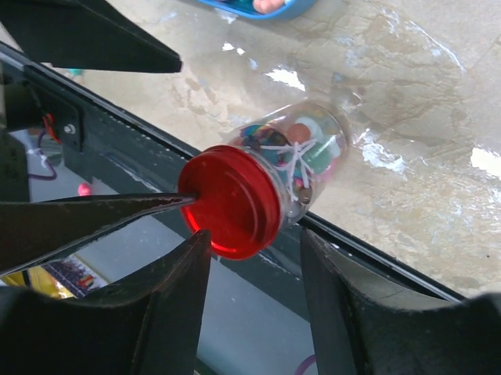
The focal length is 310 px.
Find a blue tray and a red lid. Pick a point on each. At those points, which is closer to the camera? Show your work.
Blue tray: pixel (287, 13), depth ~ 21.1 cm
Red lid: pixel (237, 206), depth ~ 16.1 cm
Depths: 16.1 < 21.1
Closer: red lid
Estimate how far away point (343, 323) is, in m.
0.07
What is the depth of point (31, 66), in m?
0.43
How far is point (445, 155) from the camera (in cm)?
22.6
